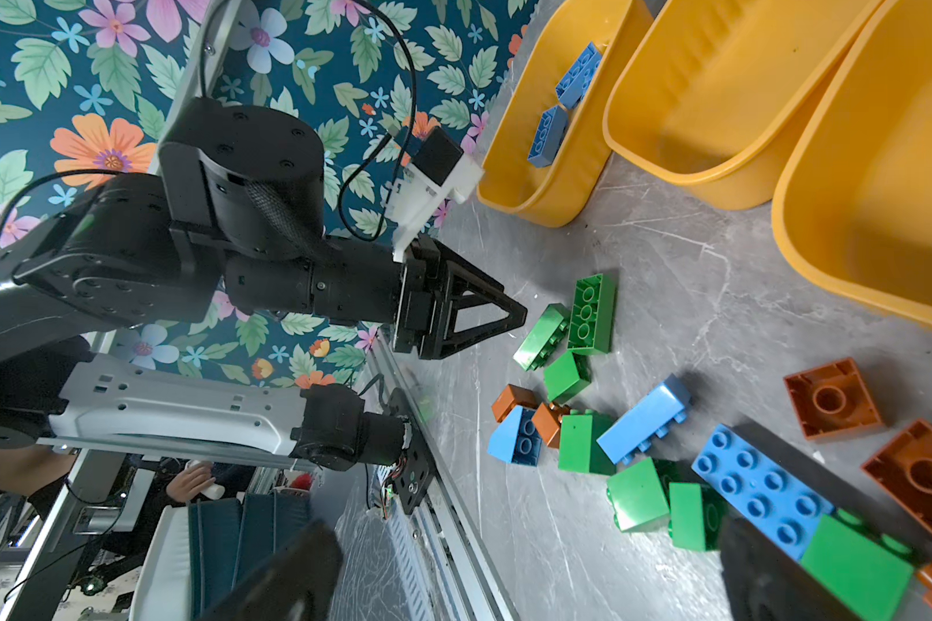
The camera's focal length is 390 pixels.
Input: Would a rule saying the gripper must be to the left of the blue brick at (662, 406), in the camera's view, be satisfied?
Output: yes
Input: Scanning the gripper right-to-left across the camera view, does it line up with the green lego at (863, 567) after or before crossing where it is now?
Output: before
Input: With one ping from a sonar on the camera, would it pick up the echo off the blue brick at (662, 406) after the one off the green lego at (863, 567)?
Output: yes
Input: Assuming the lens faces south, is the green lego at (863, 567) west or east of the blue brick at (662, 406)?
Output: west
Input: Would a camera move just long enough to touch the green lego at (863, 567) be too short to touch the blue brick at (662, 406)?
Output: yes
